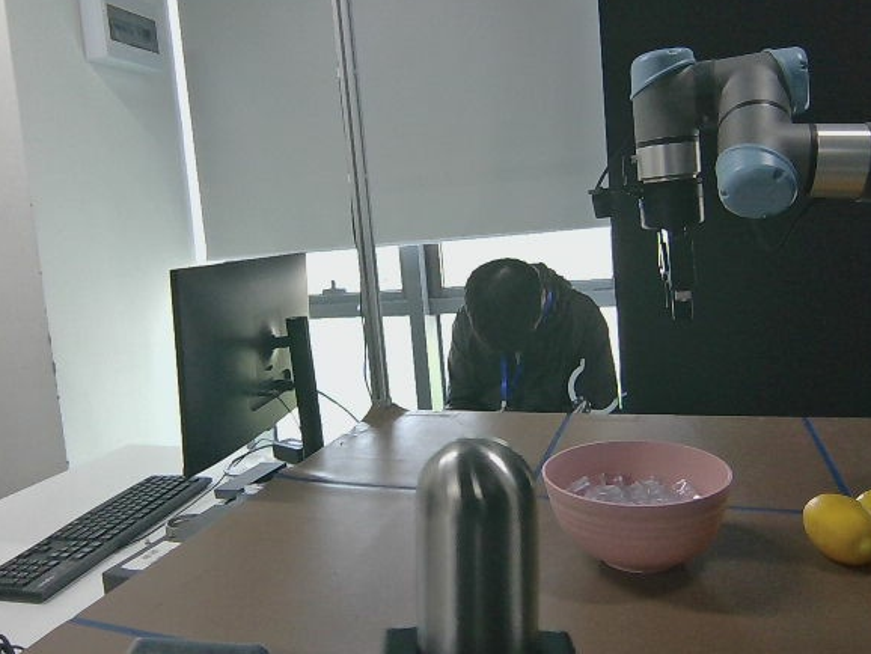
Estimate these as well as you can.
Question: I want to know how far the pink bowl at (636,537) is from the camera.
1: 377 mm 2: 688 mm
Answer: 2

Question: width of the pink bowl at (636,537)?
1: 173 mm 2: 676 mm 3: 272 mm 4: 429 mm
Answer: 1

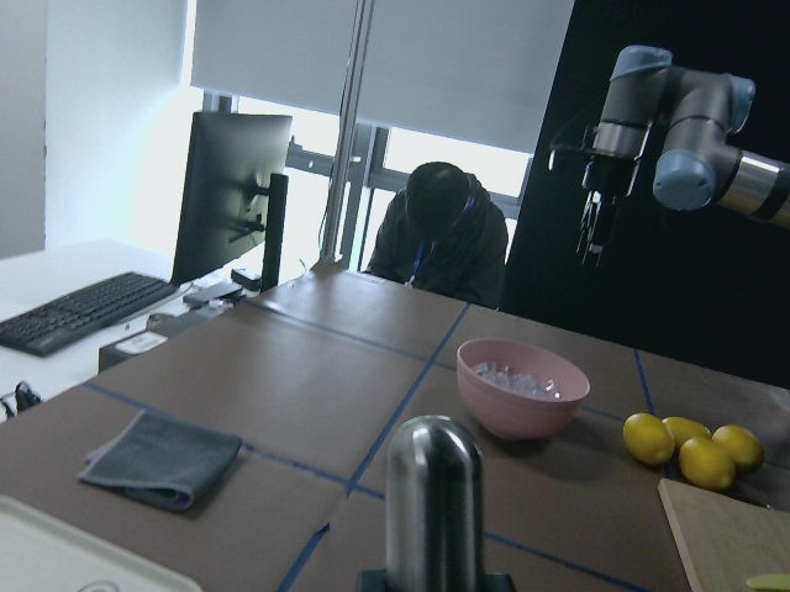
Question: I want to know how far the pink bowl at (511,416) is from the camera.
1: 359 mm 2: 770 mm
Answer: 2

